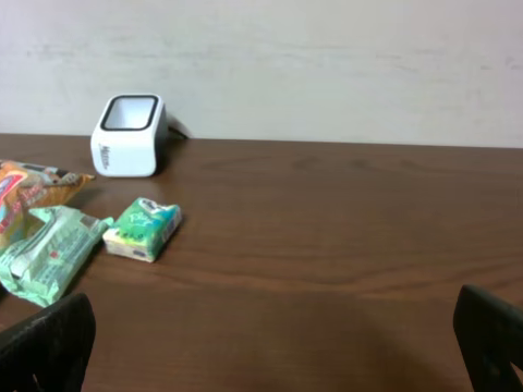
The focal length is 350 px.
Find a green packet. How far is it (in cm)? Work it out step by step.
Location: (35, 266)
Edge pixels: (10, 291), (68, 207)
Apparent size = sqrt((68 - 10)**2 + (291 - 207)**2) = 102 px
True size ~ 9.4 cm
Distance = focal length * true size / apparent size = 350 * 9.4 / 102 = 32.3 cm
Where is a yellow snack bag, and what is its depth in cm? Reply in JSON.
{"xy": [21, 186], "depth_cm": 36.3}
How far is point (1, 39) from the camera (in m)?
0.560
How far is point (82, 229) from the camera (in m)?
0.353
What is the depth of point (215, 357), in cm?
26.3
